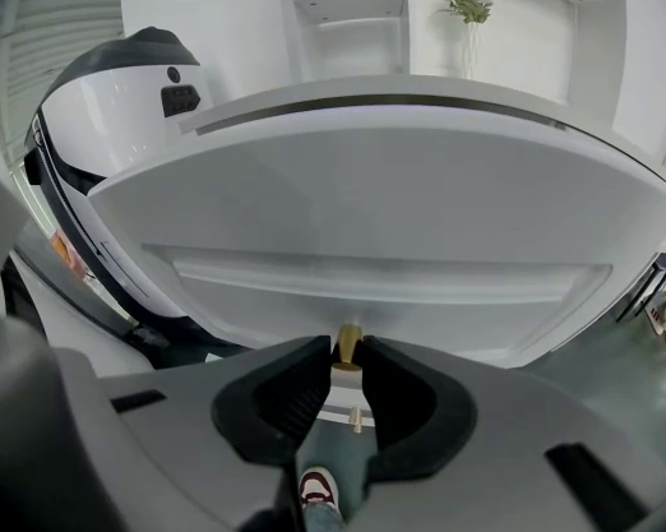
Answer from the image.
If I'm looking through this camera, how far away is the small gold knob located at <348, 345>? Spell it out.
one hundred nine millimetres
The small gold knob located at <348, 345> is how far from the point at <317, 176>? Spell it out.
ninety-one millimetres
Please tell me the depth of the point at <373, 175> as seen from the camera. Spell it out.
fifty-seven millimetres
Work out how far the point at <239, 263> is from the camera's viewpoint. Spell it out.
one hundred twelve millimetres
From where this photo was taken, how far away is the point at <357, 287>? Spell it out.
one hundred millimetres
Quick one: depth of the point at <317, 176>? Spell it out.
sixty-two millimetres
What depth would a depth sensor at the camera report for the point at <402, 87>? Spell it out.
one hundred two millimetres
